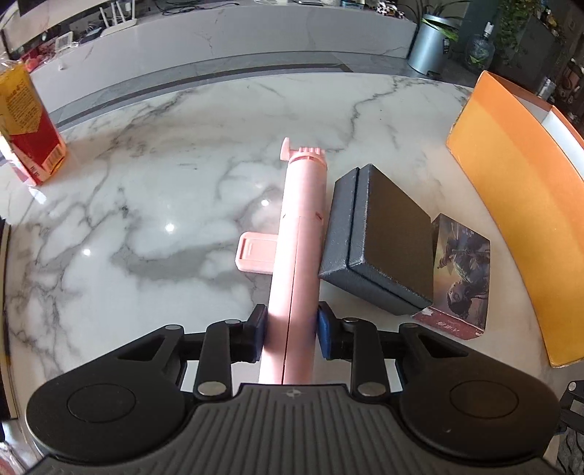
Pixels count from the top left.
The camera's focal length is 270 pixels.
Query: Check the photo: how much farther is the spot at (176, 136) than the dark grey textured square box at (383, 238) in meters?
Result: 0.105 meters
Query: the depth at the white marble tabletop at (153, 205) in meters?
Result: 0.201 meters
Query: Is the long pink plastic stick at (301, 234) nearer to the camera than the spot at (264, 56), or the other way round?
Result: The long pink plastic stick at (301, 234)
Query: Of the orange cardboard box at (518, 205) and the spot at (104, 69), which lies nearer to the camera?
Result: The orange cardboard box at (518, 205)
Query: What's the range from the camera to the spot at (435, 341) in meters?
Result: 0.082 meters
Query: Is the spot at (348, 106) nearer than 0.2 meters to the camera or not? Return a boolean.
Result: False
